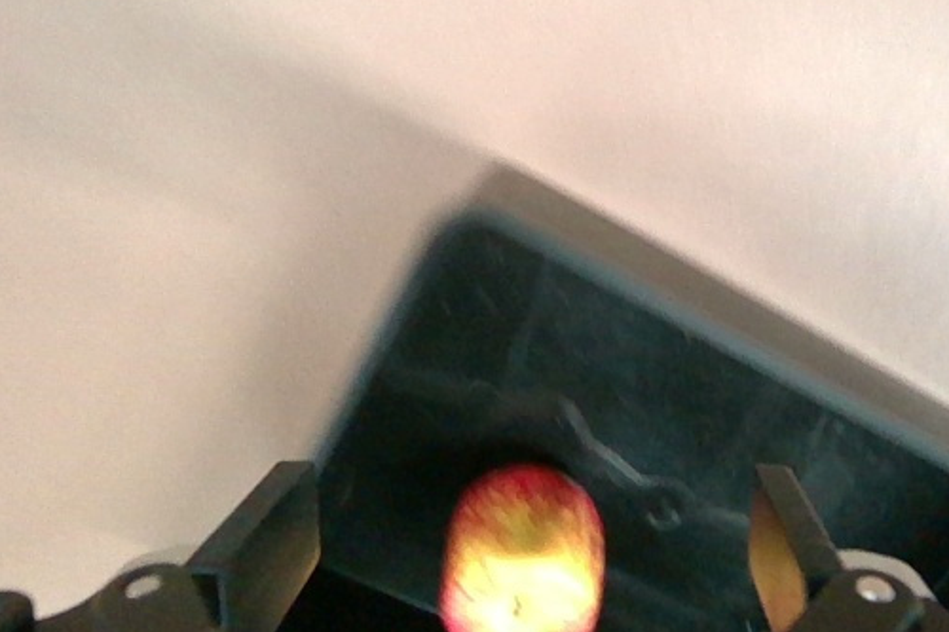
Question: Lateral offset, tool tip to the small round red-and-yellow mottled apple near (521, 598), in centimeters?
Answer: 1.2cm left.

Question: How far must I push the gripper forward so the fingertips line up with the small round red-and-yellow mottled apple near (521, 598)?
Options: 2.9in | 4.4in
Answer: 4.4in

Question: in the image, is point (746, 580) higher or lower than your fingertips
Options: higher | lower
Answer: lower

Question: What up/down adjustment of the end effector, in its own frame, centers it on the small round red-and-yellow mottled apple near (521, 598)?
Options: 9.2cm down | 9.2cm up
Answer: 9.2cm down

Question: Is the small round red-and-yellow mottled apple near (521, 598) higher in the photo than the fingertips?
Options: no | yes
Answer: no

